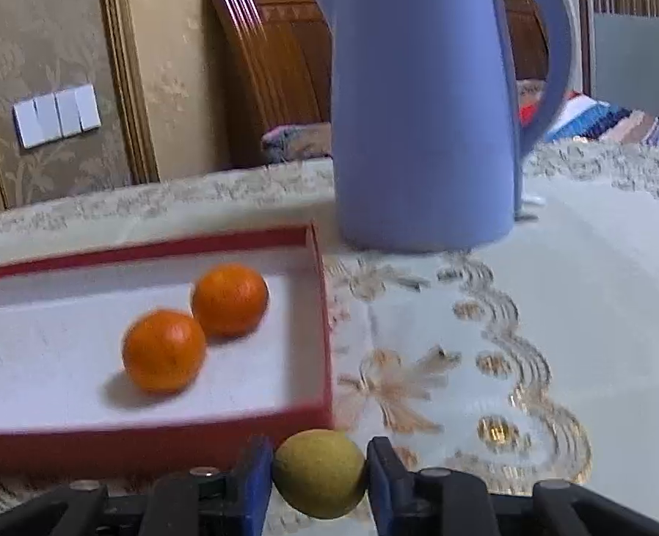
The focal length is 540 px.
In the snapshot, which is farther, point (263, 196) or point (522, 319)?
point (263, 196)

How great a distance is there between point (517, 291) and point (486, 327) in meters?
0.050

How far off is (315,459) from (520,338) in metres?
0.197

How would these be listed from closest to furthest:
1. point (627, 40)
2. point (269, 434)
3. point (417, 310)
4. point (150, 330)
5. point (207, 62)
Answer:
point (269, 434) < point (150, 330) < point (417, 310) < point (207, 62) < point (627, 40)

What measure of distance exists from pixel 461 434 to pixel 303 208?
335 mm

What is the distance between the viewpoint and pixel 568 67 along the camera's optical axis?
15.25 inches

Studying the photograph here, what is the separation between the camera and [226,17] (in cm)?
118.2

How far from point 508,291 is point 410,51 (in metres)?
0.178

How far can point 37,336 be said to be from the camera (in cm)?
33.3

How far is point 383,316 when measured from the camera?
0.321 metres

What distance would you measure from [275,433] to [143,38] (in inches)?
45.57

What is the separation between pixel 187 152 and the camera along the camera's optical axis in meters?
1.259

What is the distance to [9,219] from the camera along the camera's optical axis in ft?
2.079

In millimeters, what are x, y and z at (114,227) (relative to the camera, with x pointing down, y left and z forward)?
(-45, 222, 538)

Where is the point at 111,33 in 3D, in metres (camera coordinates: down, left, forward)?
(-0.503, 0.453, 1.017)

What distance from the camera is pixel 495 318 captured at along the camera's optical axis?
0.306 metres

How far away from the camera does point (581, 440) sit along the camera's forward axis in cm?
21.0

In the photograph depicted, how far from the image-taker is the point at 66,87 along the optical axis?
3.215 ft

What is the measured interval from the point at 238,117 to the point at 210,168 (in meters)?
0.143

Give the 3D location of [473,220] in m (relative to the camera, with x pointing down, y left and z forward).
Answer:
(-0.036, -0.108, 0.400)

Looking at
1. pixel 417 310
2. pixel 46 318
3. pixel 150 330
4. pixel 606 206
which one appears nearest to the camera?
pixel 150 330

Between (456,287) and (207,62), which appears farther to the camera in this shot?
(207,62)
